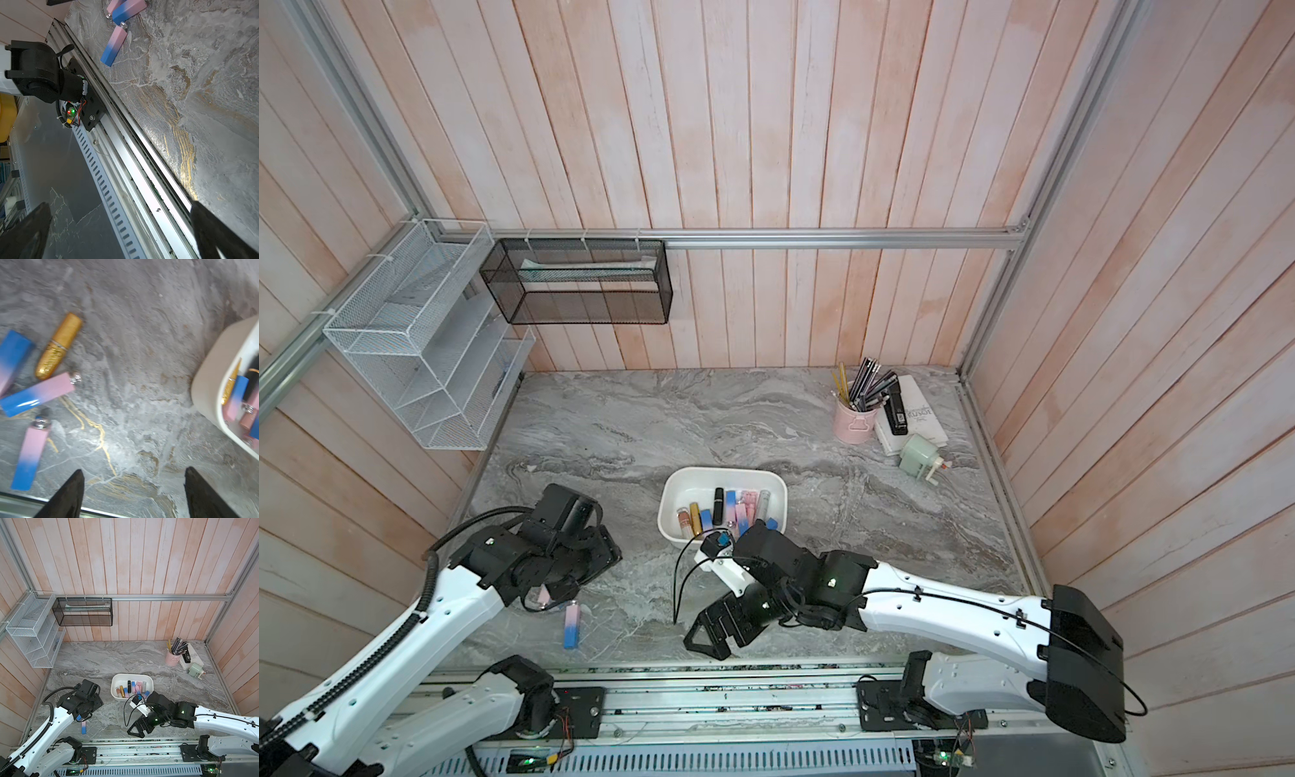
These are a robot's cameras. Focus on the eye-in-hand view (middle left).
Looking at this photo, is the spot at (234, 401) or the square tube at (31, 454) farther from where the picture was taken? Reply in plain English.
Between the spot at (234, 401) and the square tube at (31, 454), the object deeper in the scene is the spot at (234, 401).

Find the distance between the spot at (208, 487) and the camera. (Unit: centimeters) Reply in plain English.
From the viewpoint of this photo, the spot at (208, 487) is 7.1 centimeters away.

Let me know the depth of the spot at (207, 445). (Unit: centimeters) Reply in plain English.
From the lens, the spot at (207, 445) is about 24.6 centimeters away.

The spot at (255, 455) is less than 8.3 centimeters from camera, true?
No.

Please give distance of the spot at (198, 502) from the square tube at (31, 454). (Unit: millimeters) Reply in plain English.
The direct distance between the spot at (198, 502) and the square tube at (31, 454) works out to 165 millimeters.

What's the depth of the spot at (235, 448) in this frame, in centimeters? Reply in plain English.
Along the camera's viewing axis, the spot at (235, 448) is 26.6 centimeters out.

